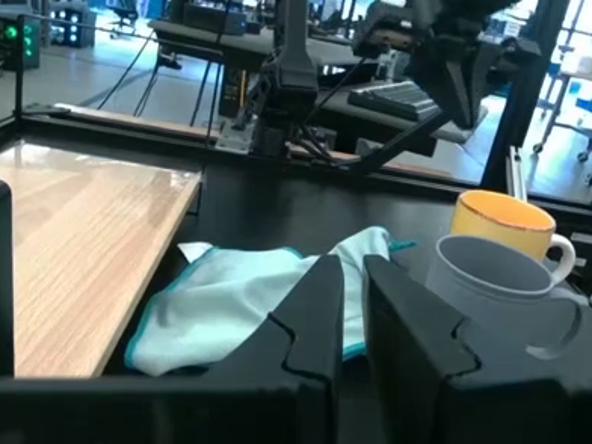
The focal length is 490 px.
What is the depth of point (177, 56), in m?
1.214
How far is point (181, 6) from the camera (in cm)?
117.3
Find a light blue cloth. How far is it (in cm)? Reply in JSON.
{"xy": [209, 310], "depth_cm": 35.9}
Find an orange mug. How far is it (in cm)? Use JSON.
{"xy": [518, 221], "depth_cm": 45.5}
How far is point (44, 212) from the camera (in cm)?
40.7
